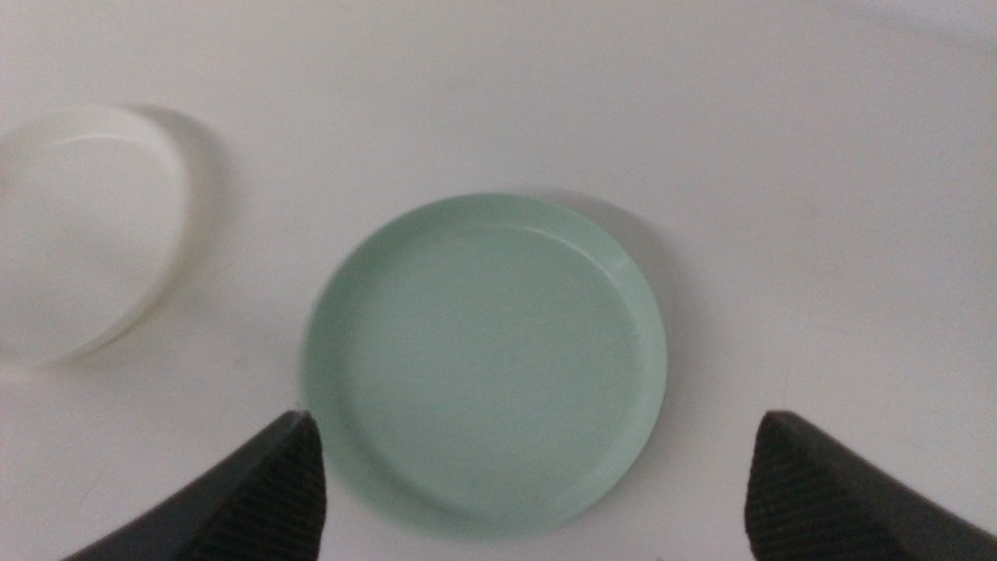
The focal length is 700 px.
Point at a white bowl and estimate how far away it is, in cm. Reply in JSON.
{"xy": [78, 226], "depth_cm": 46.4}
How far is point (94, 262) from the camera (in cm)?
44.9
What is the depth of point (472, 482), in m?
0.35
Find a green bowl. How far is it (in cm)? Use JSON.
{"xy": [486, 374], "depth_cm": 37.1}
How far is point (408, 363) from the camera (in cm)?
38.1
